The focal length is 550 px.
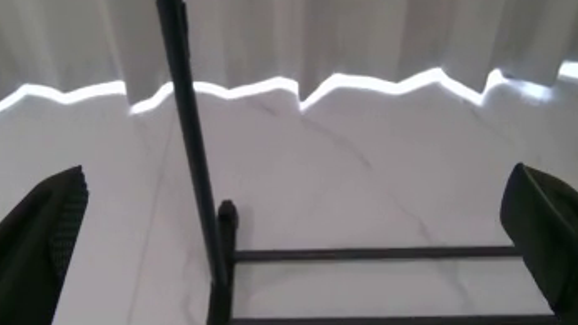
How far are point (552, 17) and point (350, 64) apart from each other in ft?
1.495

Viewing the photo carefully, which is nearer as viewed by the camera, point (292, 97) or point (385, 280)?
point (385, 280)

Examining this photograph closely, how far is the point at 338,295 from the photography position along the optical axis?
921mm

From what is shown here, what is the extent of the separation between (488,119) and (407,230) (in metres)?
0.427

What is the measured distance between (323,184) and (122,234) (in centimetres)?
42.4

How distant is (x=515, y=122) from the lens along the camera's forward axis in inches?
50.58

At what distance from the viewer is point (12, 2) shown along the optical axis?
1.242 meters

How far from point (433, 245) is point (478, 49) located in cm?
53.9

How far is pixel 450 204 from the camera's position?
1084 mm

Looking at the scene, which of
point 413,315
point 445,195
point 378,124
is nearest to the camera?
point 413,315

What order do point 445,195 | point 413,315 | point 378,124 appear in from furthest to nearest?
point 378,124, point 445,195, point 413,315

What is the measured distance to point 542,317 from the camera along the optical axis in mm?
870

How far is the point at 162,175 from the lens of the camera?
116.1cm

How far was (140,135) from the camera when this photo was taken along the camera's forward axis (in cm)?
126.7

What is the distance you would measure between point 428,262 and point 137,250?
1.774ft

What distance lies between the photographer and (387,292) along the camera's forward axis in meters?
0.926

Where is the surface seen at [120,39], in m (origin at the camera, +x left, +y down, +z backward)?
(0.389, -0.287, -1.252)

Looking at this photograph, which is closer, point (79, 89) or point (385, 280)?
point (385, 280)

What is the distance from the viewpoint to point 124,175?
116.3 cm

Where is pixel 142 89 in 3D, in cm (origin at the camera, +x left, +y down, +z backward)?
(36.1, -18.1, -133.3)

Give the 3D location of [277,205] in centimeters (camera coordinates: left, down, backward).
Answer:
(2.1, 8.9, -108.7)

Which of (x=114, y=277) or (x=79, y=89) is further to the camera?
(x=79, y=89)

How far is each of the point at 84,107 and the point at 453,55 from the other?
3.043 ft
